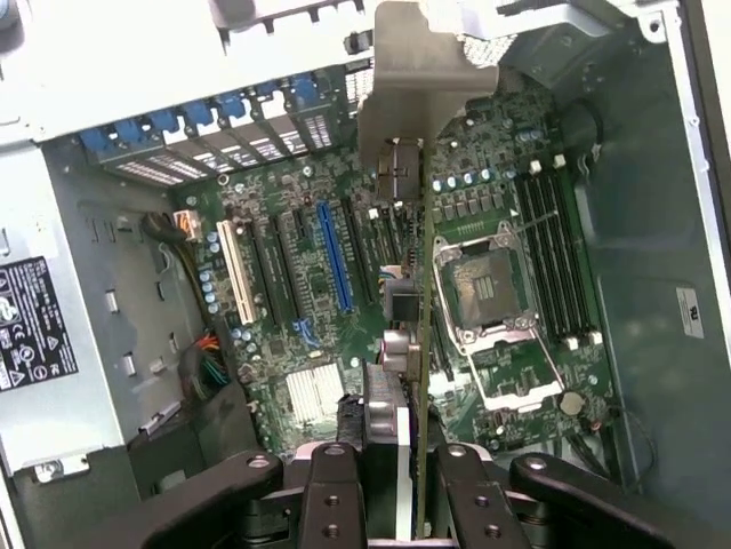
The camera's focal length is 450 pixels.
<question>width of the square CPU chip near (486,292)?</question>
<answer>48 millimetres</answer>
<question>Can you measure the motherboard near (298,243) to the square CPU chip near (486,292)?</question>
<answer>162 millimetres</answer>
